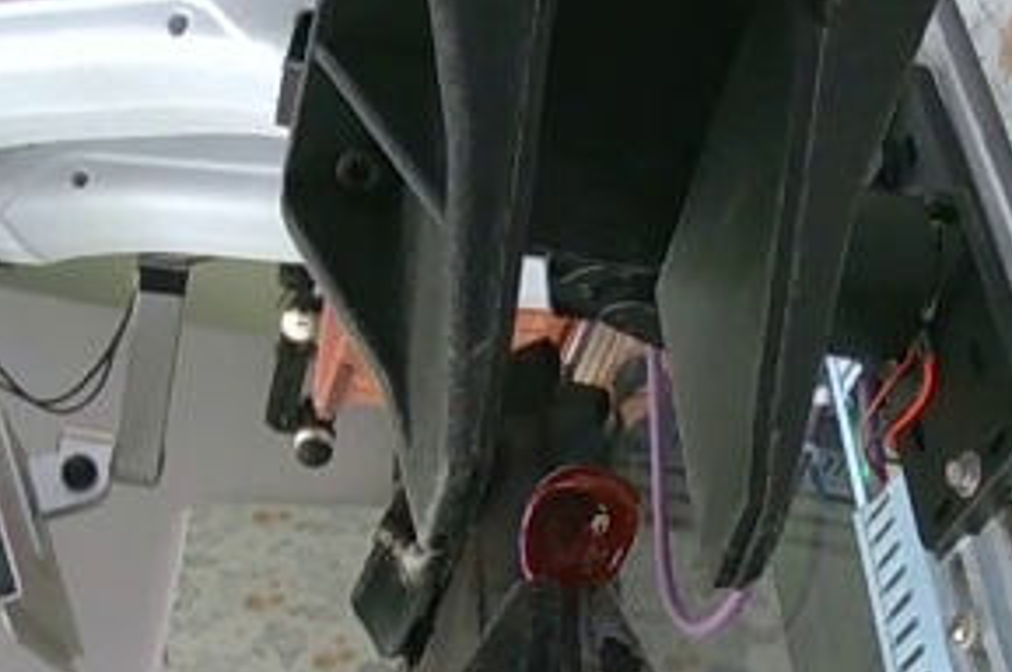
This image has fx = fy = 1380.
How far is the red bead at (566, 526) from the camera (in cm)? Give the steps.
Actual size ≈ 1.2 cm
Edge pixels: (523, 526), (635, 526)
Apparent size = 635 - 523 = 112 px
Depth = focal length * actual size / apparent size = 1380 * 1.2 / 112 = 14.8 cm
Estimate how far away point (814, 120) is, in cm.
15.5
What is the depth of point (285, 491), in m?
2.61
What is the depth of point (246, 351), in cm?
283.1
